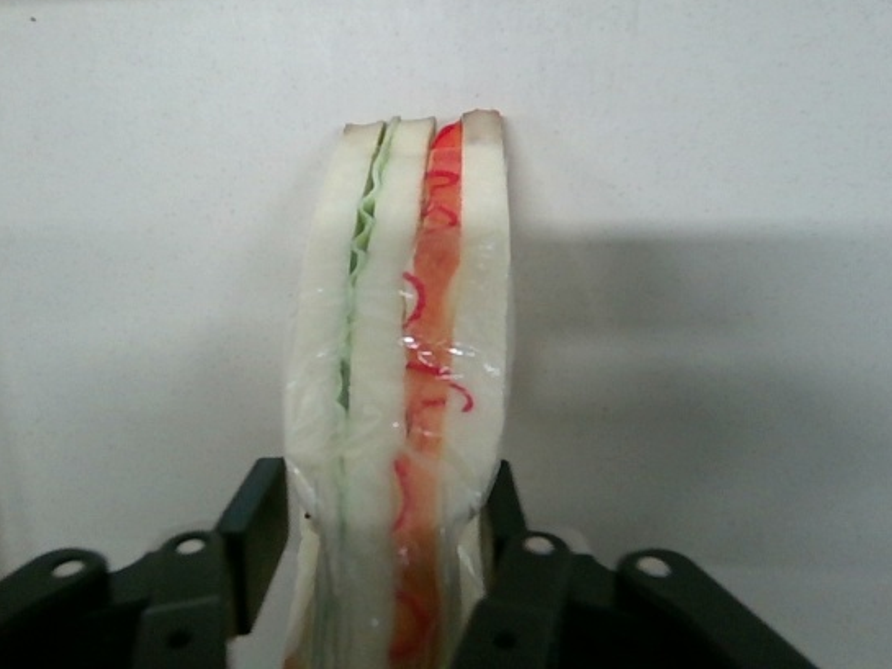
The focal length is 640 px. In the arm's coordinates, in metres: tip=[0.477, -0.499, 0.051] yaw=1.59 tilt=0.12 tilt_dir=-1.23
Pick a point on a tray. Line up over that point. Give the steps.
Tray: at (720, 89)
Spot straight below the gripper: (386, 488)
Offset right in the picture ≈ 0.090 m
Offset up in the picture ≈ 0.101 m
Picture right, in the arm's axes = (cos(yaw), sin(yaw)) = (cos(1.59), sin(1.59)) = (-0.019, 1.000)
Picture up, in the arm's axes = (-sin(yaw), cos(yaw)) = (-1.000, -0.019)
Move = offset right · picture right + offset up · picture up = 0.090 · (-0.019, 1.000) + 0.101 · (-1.000, -0.019) = (-0.103, 0.088) m
New position = tip + move = (0.477, -0.499) + (-0.103, 0.088) = (0.374, -0.411) m
Length of the move = √((-0.103)² + 0.088²) = 0.135 m
Lined up before moving (within 0.02 m)? 0.135 ≥ 0.02, so no
